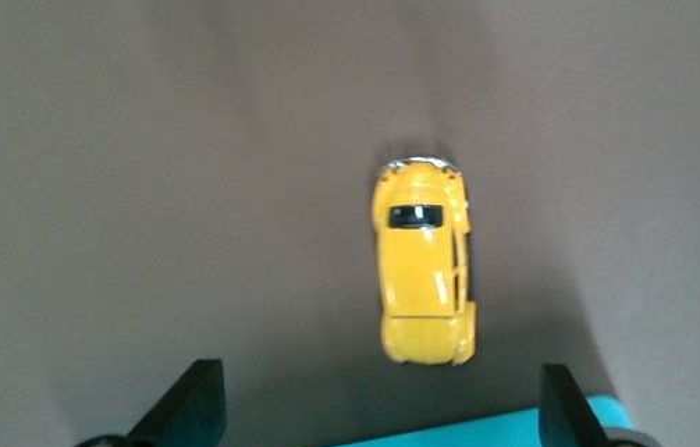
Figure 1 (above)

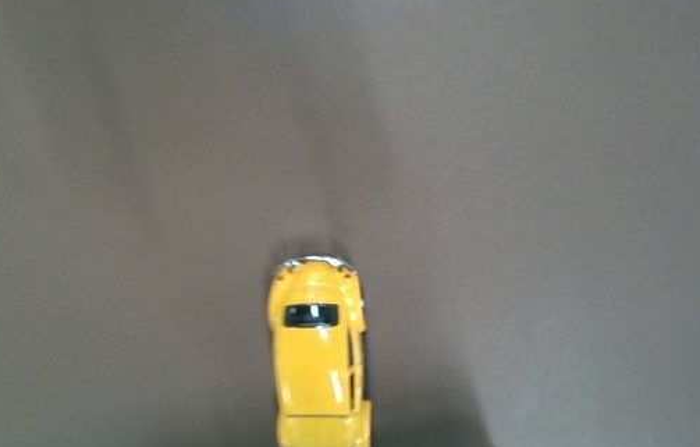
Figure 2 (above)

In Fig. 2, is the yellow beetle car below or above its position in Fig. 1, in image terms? below
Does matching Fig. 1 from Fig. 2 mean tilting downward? yes
